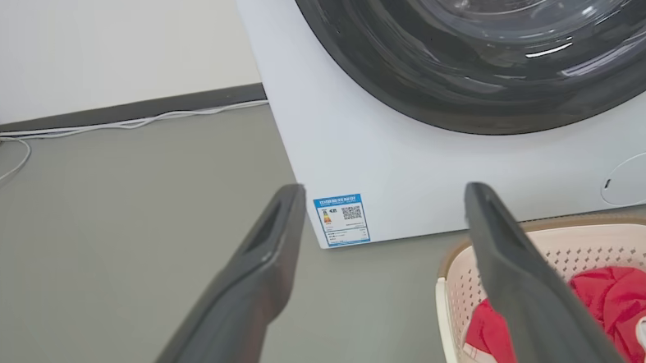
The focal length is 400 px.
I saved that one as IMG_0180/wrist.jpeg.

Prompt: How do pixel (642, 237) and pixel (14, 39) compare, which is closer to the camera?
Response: pixel (642, 237)

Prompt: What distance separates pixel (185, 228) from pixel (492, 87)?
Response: 0.603 metres

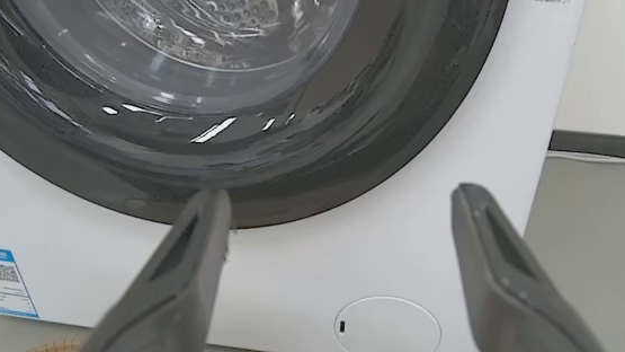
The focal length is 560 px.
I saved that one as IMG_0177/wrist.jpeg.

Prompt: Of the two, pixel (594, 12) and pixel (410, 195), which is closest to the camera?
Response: pixel (410, 195)

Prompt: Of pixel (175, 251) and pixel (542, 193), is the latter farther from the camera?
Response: yes

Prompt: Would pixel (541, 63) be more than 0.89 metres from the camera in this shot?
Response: no

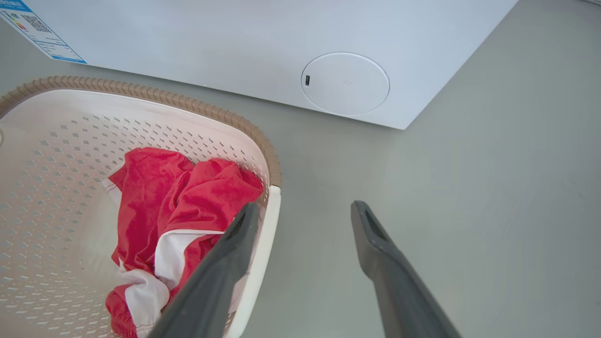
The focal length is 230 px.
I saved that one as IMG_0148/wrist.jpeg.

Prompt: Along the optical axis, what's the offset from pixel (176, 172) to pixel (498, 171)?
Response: 0.046 metres

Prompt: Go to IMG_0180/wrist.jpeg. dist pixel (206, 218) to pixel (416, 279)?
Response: 0.418 metres

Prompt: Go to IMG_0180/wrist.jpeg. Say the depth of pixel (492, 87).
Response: 0.426 metres

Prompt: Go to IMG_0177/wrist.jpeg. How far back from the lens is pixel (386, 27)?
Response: 0.393 metres

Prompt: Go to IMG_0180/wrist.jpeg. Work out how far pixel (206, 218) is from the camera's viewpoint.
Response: 0.809 metres

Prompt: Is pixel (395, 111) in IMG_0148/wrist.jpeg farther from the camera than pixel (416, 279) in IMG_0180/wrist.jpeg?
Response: no

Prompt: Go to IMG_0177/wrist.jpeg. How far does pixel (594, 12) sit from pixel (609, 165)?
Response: 0.281 metres

